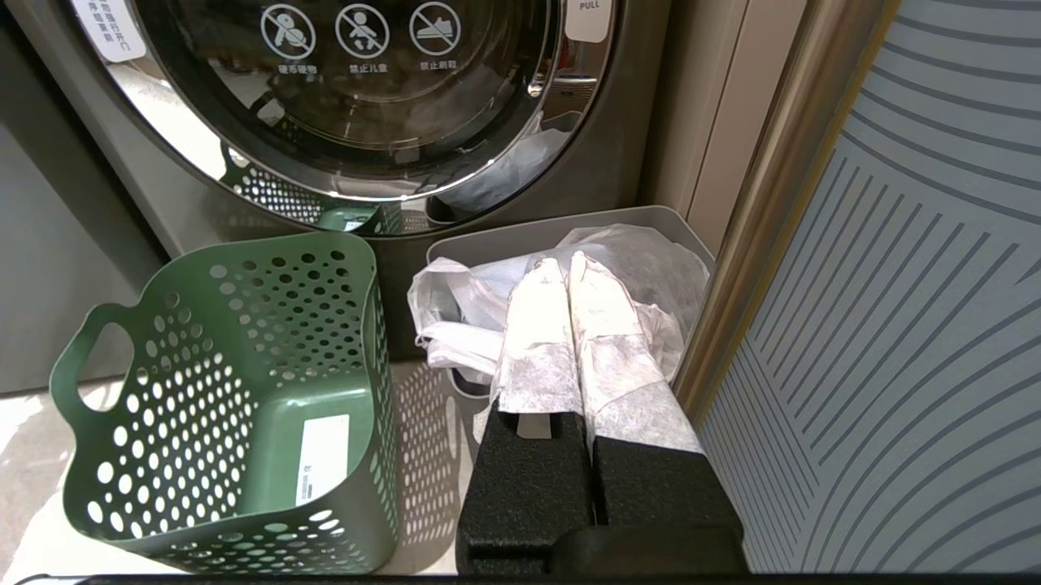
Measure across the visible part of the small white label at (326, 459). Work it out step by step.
Actual span ≈ 7.3 cm
Edges: (300, 459), (347, 460)
Span in pixels = √((347 - 300)² + (460 - 459)²) = 47 px
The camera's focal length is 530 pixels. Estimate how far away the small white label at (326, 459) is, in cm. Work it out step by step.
Depth = focal length × actual span / span in pixels = 530 × 7.3 / 47 = 82.3 cm
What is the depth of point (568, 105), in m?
0.618
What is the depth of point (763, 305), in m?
0.391
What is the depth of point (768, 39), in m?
0.560
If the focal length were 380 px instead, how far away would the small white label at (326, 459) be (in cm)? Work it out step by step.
Depth = focal length × actual span / span in pixels = 380 × 7.3 / 47 = 59.0 cm
